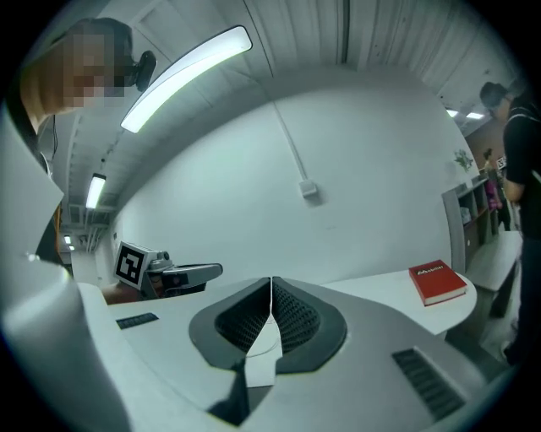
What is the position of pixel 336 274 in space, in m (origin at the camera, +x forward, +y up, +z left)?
(0.668, -0.357, -0.398)

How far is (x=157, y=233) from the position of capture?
1147 mm

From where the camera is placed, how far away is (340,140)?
2.378ft

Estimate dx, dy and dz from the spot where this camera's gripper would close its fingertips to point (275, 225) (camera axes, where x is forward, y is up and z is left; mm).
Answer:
(690, -15, -45)

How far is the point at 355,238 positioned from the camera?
66.0 centimetres

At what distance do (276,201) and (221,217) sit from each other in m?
0.434

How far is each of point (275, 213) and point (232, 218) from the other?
0.321m

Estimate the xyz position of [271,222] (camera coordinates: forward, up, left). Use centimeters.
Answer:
(80.6, -4.8, -1.1)

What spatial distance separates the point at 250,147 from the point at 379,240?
3.536 ft

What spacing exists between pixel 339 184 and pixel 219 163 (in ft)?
2.982

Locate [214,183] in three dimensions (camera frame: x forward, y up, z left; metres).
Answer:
(0.960, 0.252, 0.447)

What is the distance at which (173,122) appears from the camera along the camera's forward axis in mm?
1094

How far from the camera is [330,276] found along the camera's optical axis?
0.676 m

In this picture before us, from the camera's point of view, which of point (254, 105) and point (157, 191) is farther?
point (157, 191)

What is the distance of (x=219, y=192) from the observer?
937 millimetres

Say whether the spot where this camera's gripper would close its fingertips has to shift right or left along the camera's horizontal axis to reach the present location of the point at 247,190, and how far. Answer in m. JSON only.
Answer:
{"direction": "left", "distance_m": 0.152}

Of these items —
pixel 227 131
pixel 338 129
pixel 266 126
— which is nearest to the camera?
pixel 338 129

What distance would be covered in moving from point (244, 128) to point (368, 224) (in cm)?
114.8

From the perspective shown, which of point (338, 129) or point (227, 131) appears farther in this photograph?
point (227, 131)

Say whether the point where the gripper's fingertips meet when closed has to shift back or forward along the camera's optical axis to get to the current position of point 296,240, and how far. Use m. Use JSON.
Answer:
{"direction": "forward", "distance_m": 0.648}

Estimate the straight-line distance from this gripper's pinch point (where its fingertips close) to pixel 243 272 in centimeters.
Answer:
81.8

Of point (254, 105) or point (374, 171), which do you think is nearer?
point (374, 171)

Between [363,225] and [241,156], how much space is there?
3.160ft

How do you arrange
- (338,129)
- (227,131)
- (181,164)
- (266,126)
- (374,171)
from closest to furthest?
(374,171) → (338,129) → (266,126) → (227,131) → (181,164)

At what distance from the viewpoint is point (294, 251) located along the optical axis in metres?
0.752

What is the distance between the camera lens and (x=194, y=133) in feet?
3.638

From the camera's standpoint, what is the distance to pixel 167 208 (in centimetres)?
111.5
